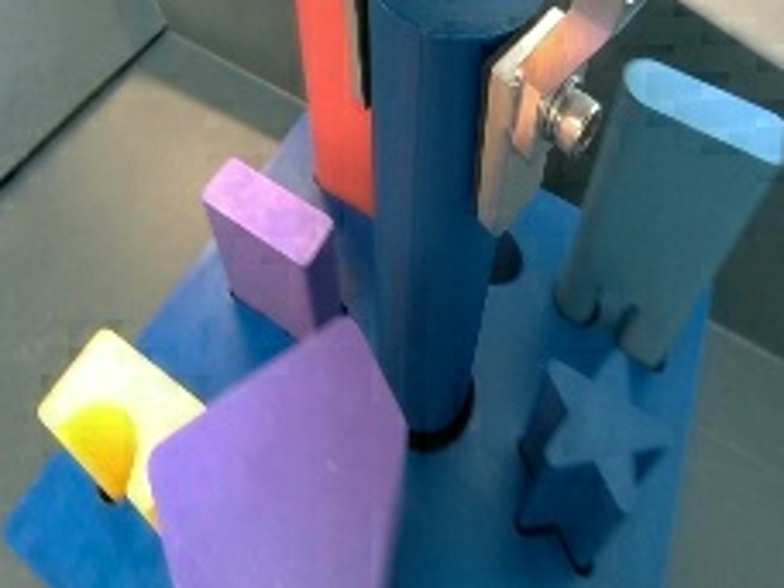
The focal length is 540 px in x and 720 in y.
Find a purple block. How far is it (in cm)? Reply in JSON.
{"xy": [276, 507], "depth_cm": 11.2}
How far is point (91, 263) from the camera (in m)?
0.317
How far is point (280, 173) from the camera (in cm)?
28.9
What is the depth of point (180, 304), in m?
0.249
